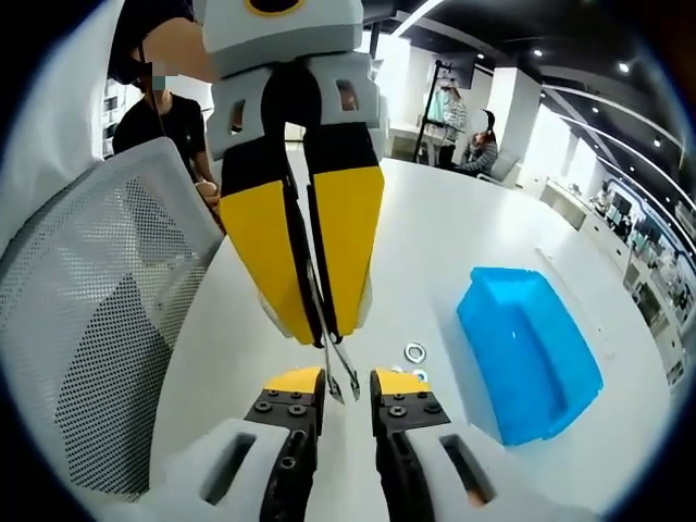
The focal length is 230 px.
Q: closer one? the washers near (x=413, y=350) / point (x=483, y=133)
A: The washers near (x=413, y=350).
Q: Next, the distance between point (x=462, y=230) and the washers near (x=413, y=350). (in centimetres)
A: 26.9 centimetres.
Q: So how far is point (x=535, y=298) from point (x=164, y=202), in centimetres?
A: 43.6 centimetres.
Q: Compare the depth of point (x=291, y=321) and point (x=535, y=298). Which is farther?
A: Point (x=535, y=298).
Q: Is it point (x=462, y=230) or point (x=378, y=318) that's farther from the camera?
A: Point (x=462, y=230).
Q: Report the depth value at point (x=164, y=202). (in centimetres)
A: 18.2 centimetres.
Q: i need the depth for point (x=277, y=419)
(in centimetres)
A: 6.1 centimetres.
Q: Tell me the distance between point (x=483, y=133) and point (x=291, y=321). (in centimetres)
A: 231.4 centimetres.
